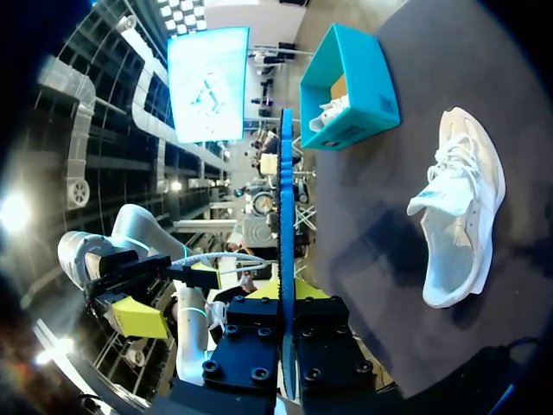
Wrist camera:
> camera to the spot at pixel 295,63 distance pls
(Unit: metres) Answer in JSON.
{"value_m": 3.71}
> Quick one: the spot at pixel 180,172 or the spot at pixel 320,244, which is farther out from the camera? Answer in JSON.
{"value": "spot at pixel 180,172"}
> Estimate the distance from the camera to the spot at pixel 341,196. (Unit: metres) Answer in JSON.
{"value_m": 0.65}
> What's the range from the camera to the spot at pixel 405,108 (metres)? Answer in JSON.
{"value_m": 0.29}
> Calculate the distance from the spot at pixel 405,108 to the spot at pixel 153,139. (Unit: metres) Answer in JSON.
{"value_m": 5.48}
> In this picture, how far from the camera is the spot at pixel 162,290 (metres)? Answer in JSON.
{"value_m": 3.98}
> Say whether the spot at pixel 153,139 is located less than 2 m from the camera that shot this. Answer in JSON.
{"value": false}
